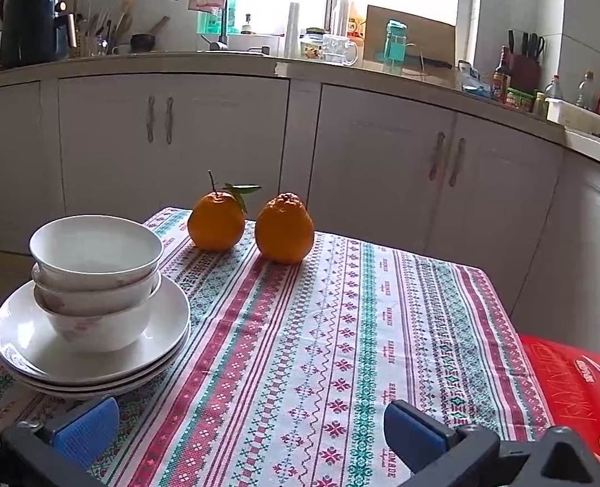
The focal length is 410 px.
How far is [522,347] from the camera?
1.532ft

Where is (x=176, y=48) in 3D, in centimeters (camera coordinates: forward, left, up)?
(150.0, 47.1, 81.2)

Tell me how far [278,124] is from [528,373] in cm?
92.4

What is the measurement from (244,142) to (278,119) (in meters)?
0.120

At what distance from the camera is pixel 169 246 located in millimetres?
558

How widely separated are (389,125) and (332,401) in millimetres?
925

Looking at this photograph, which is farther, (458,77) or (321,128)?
(458,77)

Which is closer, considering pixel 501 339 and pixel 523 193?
pixel 501 339

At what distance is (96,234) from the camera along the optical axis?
0.332m

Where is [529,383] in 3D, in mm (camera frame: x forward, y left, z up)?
(391, -262, -144)

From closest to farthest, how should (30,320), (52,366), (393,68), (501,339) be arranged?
(52,366)
(30,320)
(501,339)
(393,68)

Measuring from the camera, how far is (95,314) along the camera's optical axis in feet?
0.898

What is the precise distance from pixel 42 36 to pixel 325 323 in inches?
53.59

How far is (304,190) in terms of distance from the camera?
3.949 ft

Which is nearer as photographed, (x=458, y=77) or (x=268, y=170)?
(x=268, y=170)

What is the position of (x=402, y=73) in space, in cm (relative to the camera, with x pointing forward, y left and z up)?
(132.7, -36.3, 59.8)

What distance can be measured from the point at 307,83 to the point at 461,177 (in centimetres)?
50.4

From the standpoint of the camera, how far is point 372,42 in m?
1.379

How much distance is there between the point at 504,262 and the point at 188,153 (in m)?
1.036

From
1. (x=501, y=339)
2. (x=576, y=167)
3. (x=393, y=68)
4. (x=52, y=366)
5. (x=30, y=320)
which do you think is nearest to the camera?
(x=52, y=366)

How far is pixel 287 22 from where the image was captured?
1.388 meters

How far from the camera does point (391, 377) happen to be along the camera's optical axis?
0.377 meters

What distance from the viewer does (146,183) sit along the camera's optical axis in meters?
1.231
